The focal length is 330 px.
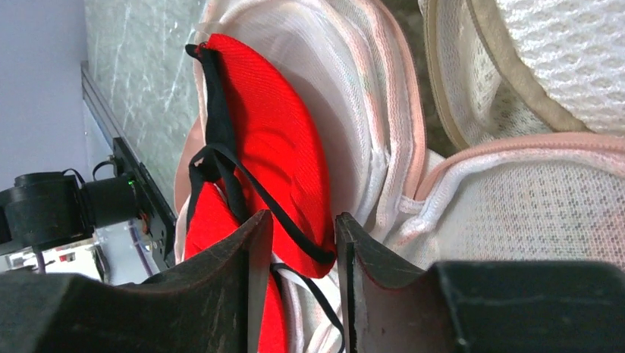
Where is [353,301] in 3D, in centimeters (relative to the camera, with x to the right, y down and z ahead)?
(1.1, 3.5, 9.2)

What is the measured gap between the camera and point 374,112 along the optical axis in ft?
0.42

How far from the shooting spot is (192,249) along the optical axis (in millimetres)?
273

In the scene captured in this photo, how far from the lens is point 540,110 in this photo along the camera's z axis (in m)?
0.09

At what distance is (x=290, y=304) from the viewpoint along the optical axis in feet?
0.72

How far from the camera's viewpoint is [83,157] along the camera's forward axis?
69.3 cm

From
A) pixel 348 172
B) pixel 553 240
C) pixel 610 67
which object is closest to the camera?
pixel 610 67

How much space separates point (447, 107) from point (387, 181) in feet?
0.12

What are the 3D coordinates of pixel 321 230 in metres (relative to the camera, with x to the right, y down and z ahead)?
(0.004, 0.023, 0.141)

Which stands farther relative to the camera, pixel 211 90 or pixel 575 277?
pixel 211 90

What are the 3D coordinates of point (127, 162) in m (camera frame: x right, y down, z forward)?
(-0.264, -0.020, 0.469)

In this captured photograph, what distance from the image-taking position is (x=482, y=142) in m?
0.11

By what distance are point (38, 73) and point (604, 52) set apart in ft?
2.35

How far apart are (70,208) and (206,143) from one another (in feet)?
0.90

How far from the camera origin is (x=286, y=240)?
0.543ft

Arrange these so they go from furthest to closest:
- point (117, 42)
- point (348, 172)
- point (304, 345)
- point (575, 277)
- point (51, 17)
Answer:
point (51, 17) → point (117, 42) → point (304, 345) → point (348, 172) → point (575, 277)

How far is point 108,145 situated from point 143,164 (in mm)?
153

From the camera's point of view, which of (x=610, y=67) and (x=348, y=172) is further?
(x=348, y=172)

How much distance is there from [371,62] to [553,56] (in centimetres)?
6.3

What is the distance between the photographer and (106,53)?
472mm

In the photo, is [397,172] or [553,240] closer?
[553,240]

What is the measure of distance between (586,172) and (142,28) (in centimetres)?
41.1

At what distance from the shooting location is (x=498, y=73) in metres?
0.09
